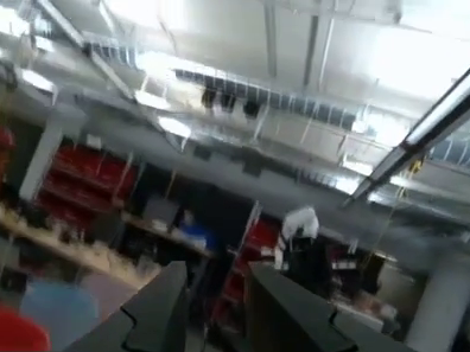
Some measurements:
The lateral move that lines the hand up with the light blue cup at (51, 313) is 15 centimetres to the left.
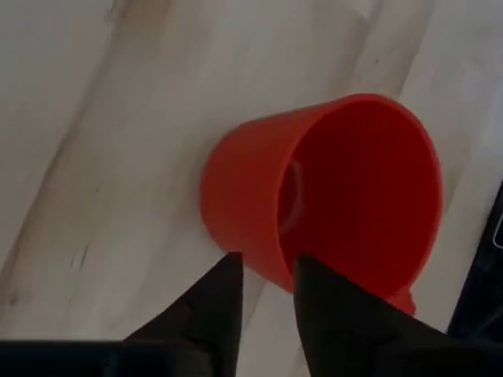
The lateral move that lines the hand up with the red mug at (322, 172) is 4 centimetres to the right.
